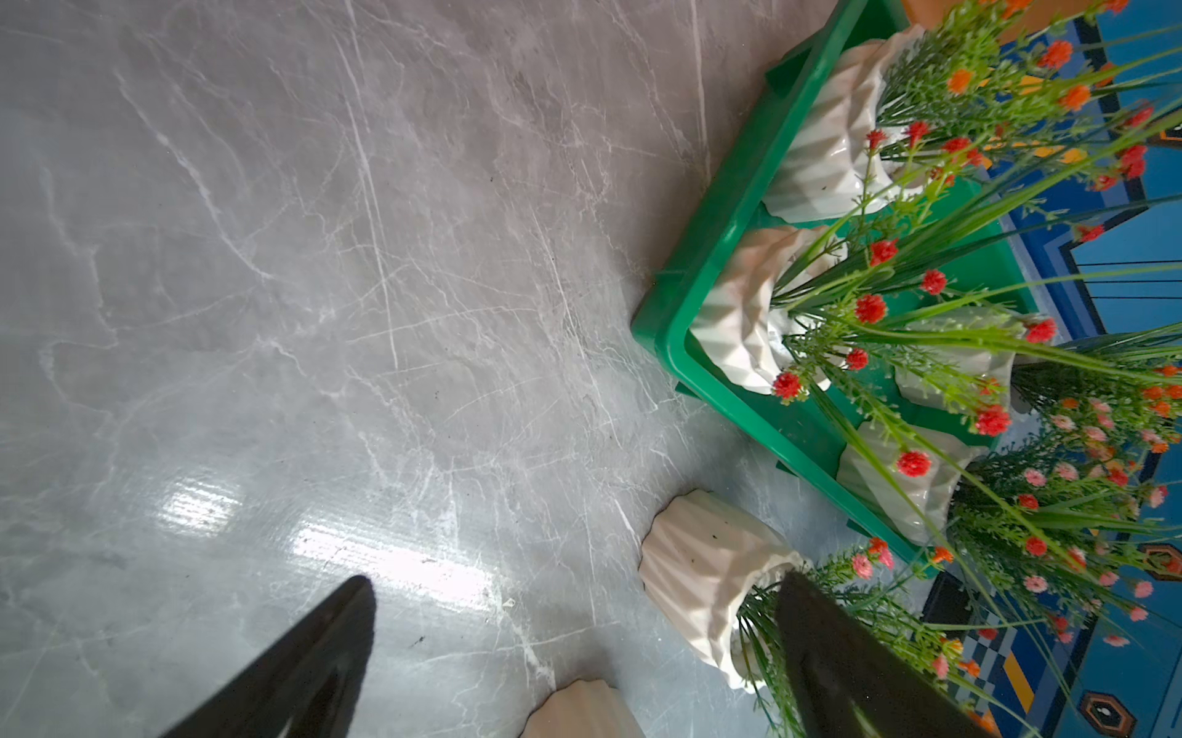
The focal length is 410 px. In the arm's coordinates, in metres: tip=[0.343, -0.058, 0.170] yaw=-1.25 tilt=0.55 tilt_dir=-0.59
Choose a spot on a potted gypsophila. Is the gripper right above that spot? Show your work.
Potted gypsophila: at (954, 88)
Where the gripper would land: (459, 420)
Offset right in the image ≈ 0.173 m
Offset up in the image ≈ 0.140 m
Image right, in the arm's axes = (cos(yaw), sin(yaw)) = (cos(-1.25), sin(-1.25)) = (0.315, -0.949)
Image up, in the arm's axes = (-sin(yaw), cos(yaw)) = (0.949, 0.315)
Move = offset right × image right + offset up × image up = 0.173 × (0.315, -0.949) + 0.140 × (0.949, 0.315) = (0.187, -0.120) m
New position = tip + move = (0.343, -0.058) + (0.187, -0.120) = (0.530, -0.178) m
Length of the move = √(0.187² + (-0.120)²) = 0.222 m
Lined up (within 0.02 m)? 0.222 ≥ 0.02, so no
